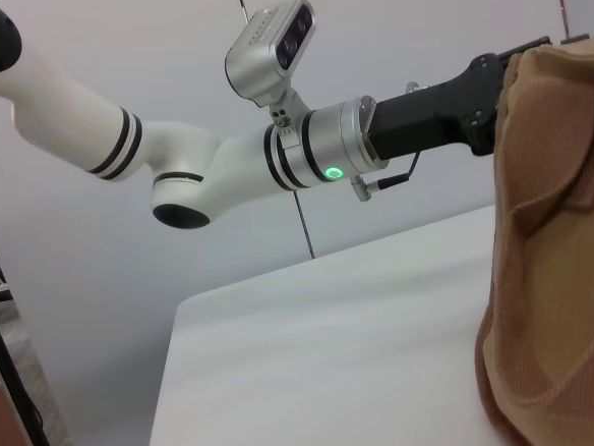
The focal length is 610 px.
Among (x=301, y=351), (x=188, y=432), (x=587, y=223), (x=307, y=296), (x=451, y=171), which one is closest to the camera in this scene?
(x=587, y=223)

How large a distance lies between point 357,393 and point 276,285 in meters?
0.301

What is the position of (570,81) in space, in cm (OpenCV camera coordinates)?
(14.6, -7.5, 33.1)

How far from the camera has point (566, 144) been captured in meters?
0.333

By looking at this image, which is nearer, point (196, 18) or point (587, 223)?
point (587, 223)

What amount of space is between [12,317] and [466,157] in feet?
8.987

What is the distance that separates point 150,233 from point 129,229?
0.084ft

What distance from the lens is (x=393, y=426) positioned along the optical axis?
1.445 feet

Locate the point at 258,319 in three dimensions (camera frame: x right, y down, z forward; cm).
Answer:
(-4.3, 10.8, 68.9)

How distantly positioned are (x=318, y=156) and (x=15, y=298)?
0.494 m

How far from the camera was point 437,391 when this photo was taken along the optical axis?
18.38 inches

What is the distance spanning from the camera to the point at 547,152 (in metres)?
0.337

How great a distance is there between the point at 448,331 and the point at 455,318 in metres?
0.026

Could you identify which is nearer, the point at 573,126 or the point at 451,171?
the point at 573,126

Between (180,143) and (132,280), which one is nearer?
(180,143)

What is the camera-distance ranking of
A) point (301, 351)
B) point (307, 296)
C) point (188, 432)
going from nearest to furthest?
point (188, 432)
point (301, 351)
point (307, 296)

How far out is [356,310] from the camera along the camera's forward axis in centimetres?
64.4

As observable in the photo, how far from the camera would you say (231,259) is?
816 millimetres

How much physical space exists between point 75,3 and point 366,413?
575mm

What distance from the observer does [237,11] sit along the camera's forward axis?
755mm

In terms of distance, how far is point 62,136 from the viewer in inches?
19.75

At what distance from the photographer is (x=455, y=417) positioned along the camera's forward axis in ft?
1.411

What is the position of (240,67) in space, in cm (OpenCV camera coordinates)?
(-4.3, -11.7, 46.8)
